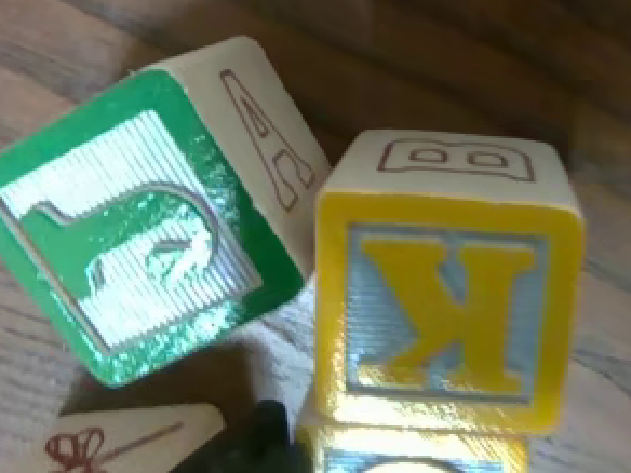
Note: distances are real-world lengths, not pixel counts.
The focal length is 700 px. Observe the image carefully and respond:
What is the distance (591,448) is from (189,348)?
7.2 centimetres

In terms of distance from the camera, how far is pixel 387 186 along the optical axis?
7.8 centimetres

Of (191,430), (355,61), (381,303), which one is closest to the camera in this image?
(381,303)

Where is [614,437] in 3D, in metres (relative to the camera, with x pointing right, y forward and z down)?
(0.052, 0.116, 0.035)

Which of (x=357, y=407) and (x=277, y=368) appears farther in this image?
(x=277, y=368)

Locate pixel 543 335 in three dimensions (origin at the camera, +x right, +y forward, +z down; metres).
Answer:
(0.026, 0.079, 0.012)

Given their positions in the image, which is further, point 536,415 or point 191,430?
point 191,430

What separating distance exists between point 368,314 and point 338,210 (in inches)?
0.51

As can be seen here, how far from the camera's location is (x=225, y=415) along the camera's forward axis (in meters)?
0.130

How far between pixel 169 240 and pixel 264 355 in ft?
0.146

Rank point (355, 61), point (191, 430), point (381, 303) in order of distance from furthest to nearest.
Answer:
point (191, 430)
point (355, 61)
point (381, 303)

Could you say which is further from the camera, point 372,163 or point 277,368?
point 277,368

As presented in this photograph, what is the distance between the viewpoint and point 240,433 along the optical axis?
0.285 feet

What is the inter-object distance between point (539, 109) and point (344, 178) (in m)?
0.036

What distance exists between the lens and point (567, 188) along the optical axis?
0.081 m

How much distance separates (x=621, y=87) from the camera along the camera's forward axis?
0.095m

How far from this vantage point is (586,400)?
0.115 meters

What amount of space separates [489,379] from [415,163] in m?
0.028

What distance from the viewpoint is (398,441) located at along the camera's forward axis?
8.9cm

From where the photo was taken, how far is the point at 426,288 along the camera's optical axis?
0.262 ft

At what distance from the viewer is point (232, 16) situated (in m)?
0.104

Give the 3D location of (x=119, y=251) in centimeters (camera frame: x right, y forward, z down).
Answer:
(-2.2, 8.7, 0.2)

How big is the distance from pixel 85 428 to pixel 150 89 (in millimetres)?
73
